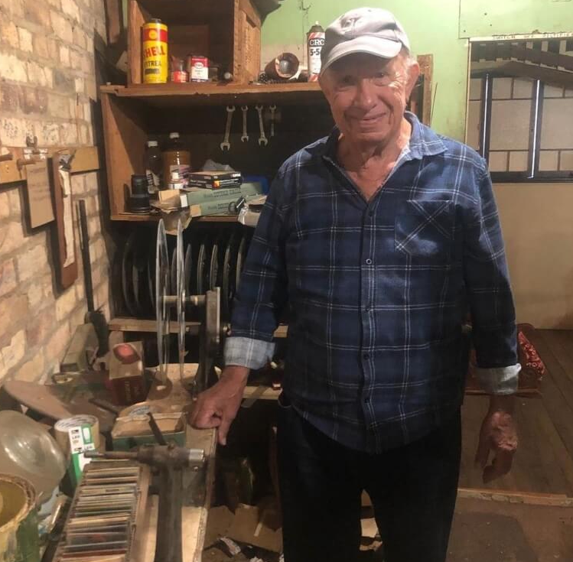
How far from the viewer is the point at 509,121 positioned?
15.5 ft

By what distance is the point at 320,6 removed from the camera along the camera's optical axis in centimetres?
224

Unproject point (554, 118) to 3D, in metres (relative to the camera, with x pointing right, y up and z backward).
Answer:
(2.17, 1.32, -4.68)

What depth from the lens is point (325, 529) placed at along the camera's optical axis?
130 cm

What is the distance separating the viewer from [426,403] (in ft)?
3.92

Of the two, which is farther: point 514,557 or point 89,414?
point 514,557

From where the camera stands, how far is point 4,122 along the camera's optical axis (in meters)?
1.41

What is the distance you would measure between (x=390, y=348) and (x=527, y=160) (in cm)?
416

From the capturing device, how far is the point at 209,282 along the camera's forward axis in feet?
6.91

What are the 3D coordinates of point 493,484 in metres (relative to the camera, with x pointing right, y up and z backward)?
(0.89, -0.87, -2.46)

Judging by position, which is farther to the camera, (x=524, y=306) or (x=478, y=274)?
(x=524, y=306)

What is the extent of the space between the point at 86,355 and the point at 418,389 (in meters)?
1.14

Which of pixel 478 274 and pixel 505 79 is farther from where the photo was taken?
pixel 505 79

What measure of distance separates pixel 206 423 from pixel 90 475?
0.24 metres

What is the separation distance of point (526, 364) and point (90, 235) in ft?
7.66

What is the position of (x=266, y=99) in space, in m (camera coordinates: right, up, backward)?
(-0.07, 0.67, -2.12)

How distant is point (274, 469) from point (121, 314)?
86 centimetres

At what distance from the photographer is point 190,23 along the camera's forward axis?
2215 mm

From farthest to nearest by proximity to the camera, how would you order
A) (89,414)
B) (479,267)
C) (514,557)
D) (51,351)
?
(514,557)
(51,351)
(89,414)
(479,267)

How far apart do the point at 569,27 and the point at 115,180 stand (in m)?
1.77

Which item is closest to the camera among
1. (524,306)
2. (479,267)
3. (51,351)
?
(479,267)

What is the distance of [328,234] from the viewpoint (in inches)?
46.7

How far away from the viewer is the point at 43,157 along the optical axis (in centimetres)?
159
